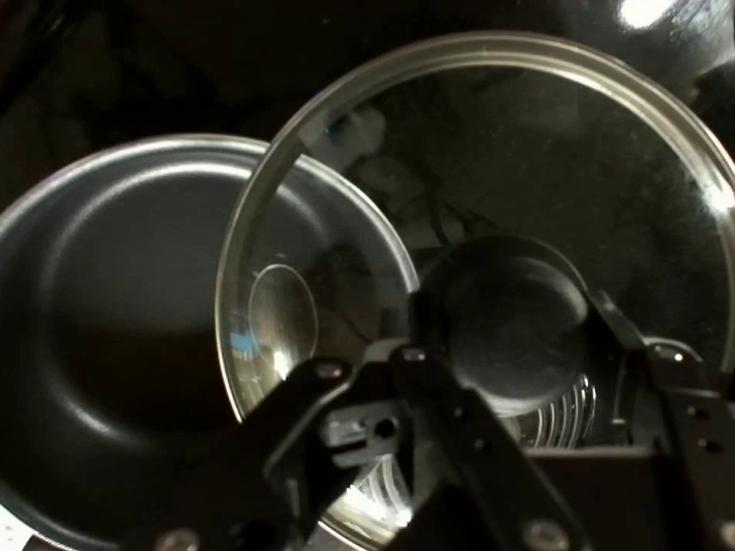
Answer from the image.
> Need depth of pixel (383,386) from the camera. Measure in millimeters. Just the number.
121
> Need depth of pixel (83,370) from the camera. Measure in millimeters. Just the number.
307
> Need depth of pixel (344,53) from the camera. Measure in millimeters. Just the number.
327
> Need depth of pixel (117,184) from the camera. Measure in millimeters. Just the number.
284
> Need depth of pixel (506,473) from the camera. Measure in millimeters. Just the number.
81
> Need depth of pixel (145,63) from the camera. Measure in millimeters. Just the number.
296
